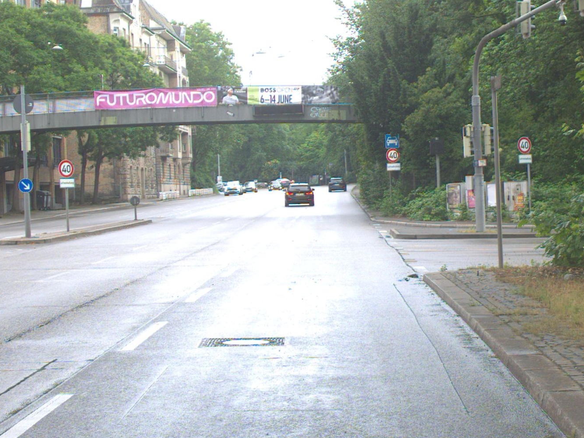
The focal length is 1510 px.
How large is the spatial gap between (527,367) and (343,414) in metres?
2.01

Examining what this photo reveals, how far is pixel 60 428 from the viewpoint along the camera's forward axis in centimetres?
958

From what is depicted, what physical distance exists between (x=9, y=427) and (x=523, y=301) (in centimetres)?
927

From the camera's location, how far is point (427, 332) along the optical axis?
1548 centimetres

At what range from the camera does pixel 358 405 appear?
34.8 ft

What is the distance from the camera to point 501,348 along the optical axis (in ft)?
44.5

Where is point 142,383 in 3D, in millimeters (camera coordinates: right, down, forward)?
(-1163, 1271, 11789)

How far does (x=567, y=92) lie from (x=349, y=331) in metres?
53.7

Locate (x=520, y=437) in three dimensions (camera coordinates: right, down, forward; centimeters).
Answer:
(138, 131, 908)

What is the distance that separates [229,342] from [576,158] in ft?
148

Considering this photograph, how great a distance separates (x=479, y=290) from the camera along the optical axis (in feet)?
64.7

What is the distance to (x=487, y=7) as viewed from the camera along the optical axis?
240 ft

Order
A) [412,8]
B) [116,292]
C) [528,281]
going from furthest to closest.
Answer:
1. [412,8]
2. [116,292]
3. [528,281]

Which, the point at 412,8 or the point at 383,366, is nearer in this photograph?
the point at 383,366

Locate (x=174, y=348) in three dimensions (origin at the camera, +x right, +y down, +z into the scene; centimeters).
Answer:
(-110, 122, 1424)

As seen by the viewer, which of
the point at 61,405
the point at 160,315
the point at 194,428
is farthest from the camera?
the point at 160,315

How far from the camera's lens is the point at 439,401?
1064 cm

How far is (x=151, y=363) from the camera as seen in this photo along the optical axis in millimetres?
13160

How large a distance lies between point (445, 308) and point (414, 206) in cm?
4377

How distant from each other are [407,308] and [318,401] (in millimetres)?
8090

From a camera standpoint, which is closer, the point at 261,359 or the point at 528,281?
the point at 261,359

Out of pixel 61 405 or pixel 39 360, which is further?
pixel 39 360

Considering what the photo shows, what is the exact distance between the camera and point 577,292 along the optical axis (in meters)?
18.6
